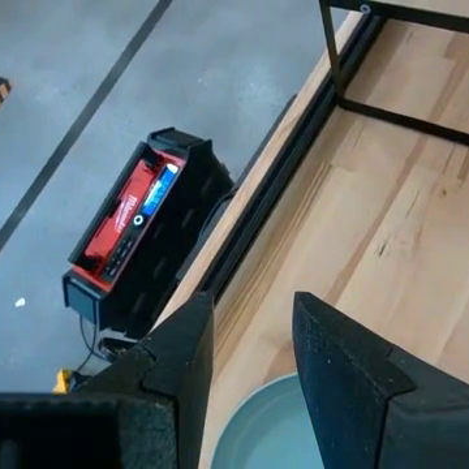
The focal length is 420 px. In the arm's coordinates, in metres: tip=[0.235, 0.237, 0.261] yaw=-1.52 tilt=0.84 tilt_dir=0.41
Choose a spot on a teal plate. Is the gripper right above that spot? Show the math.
Teal plate: at (267, 438)
Spot straight below the gripper: (356, 388)
Gap right in the picture ≈ -0.077 m
Gap up in the picture ≈ -0.037 m
Picture right, in the arm's axes = (cos(yaw), sin(yaw)) = (cos(-1.52), sin(-1.52)) = (0.051, -0.999)
Picture up, in the arm's axes = (-sin(yaw), cos(yaw)) = (0.999, 0.051)
Move = gap right * picture right + gap up * picture up = -0.077 * (0.051, -0.999) + (-0.037) * (0.999, 0.051) = (-0.041, 0.075) m
Goal = tip + move = (0.235, 0.237) + (-0.041, 0.075) = (0.194, 0.312) m
Distance to move = sqrt((-0.041)^2 + 0.075^2) = 0.085 m
Lined up (within 0.02 m)? 0.085 >= 0.02, so no
